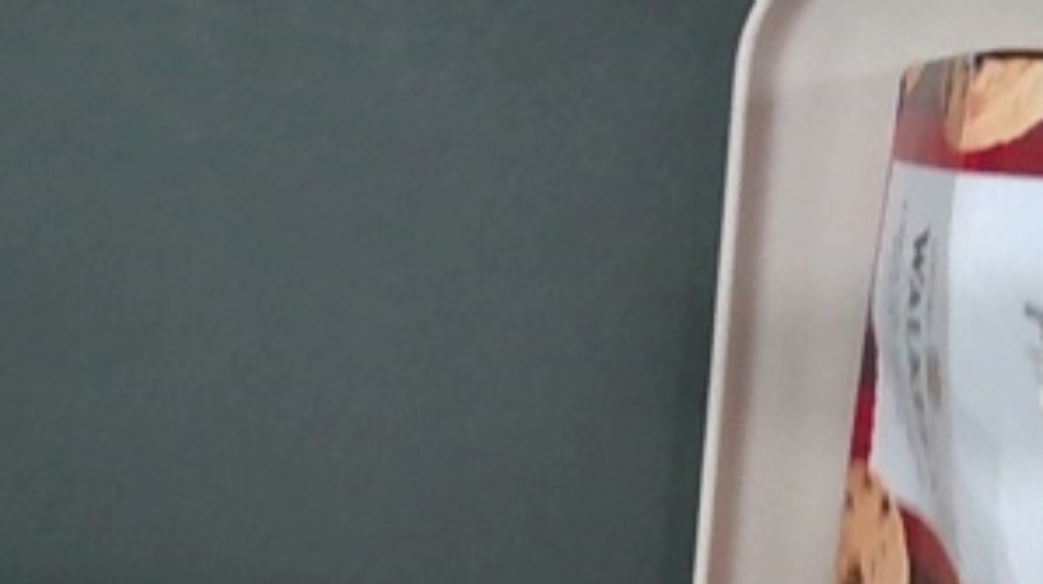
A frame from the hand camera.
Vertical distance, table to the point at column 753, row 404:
0 millimeters
